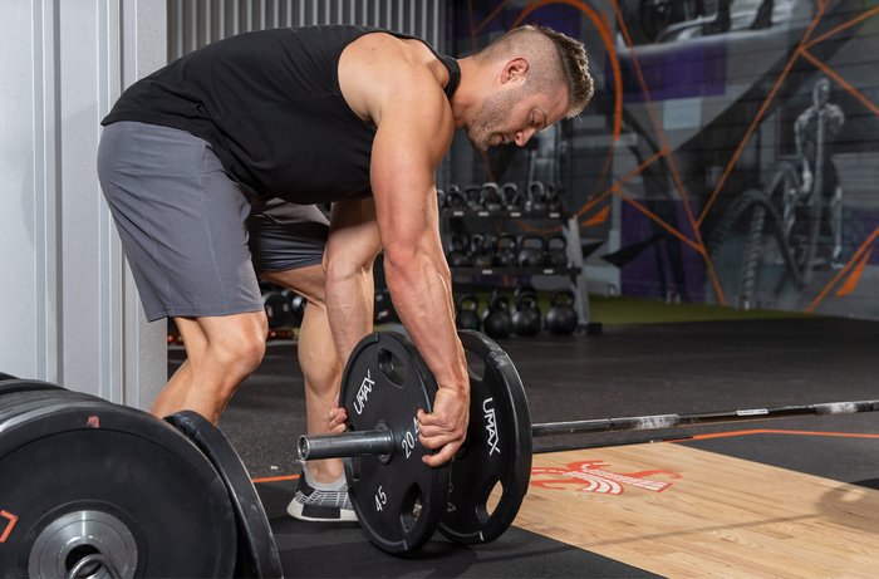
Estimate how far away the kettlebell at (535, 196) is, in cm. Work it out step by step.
Endpoints: (536, 180), (535, 211)
Physical span ≈ 18.8 cm
Span in the image = sqrt((536 - 535)^2 + (211 - 180)^2) = 31 px
Focal length ≈ 1090 px
Distance = focal length * physical span / span in the image = 1090 * 18.8 / 31 = 661.0 cm
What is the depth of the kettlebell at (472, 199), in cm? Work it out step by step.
Endpoints: (473, 185), (473, 210)
Physical span ≈ 15.0 cm
Span in the image = 210 - 185 = 25 px
Distance = focal length * physical span / span in the image = 1090 * 15.0 / 25 = 654.0 cm
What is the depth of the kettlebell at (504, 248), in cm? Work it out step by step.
Endpoints: (506, 233), (506, 267)
Physical span ≈ 20.0 cm
Span in the image = 267 - 233 = 34 px
Distance = focal length * physical span / span in the image = 1090 * 20.0 / 34 = 641.2 cm
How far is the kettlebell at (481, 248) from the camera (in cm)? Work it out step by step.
Endpoints: (480, 233), (480, 267)
Physical span ≈ 19.8 cm
Span in the image = 267 - 233 = 34 px
Distance = focal length * physical span / span in the image = 1090 * 19.8 / 34 = 634.8 cm
